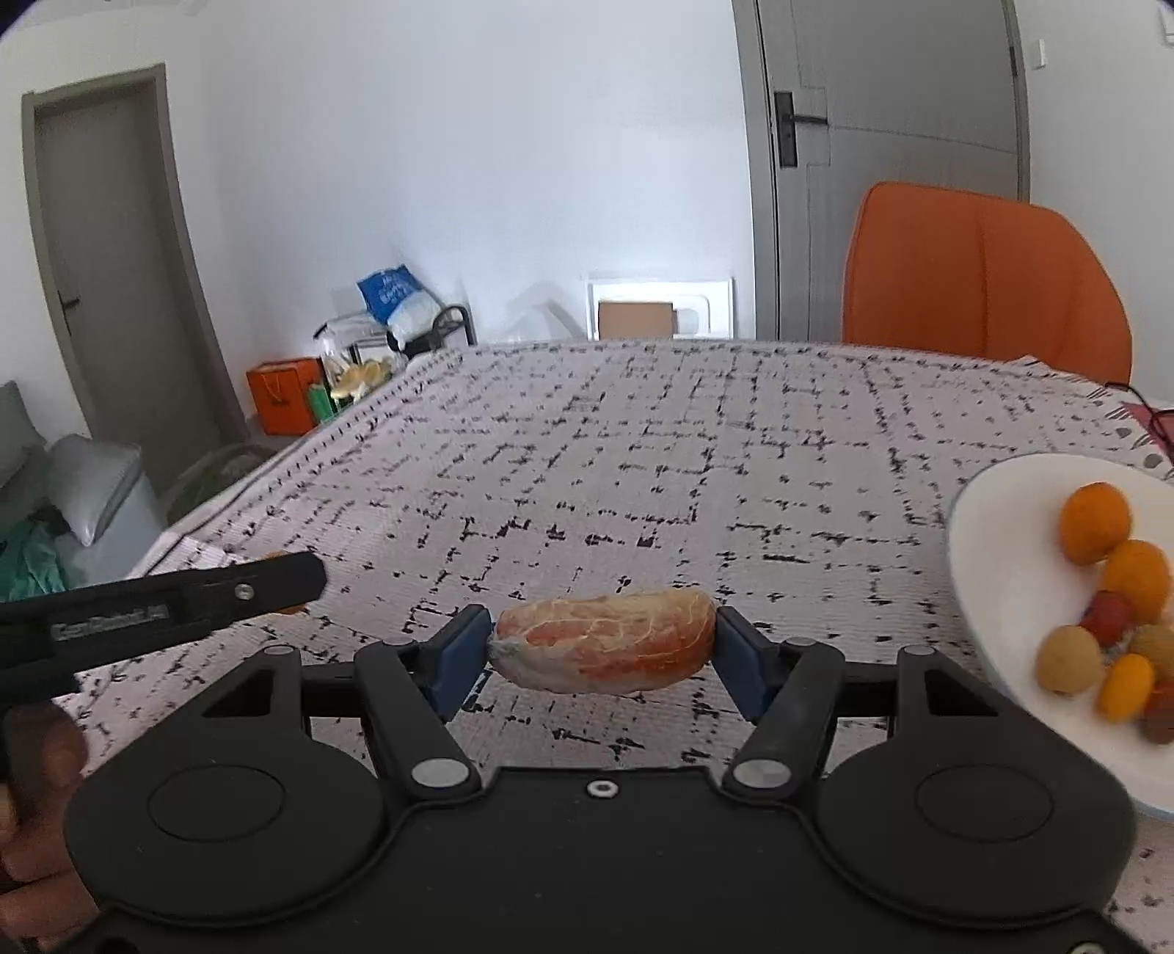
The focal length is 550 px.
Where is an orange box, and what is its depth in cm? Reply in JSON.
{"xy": [279, 385], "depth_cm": 211.4}
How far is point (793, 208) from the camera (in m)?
1.37
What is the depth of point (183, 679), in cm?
19.3
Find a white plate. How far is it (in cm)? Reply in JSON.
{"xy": [1017, 588], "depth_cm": 17.8}
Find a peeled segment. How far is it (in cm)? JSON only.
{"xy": [642, 641], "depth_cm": 11.4}
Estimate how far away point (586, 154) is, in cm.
146.0
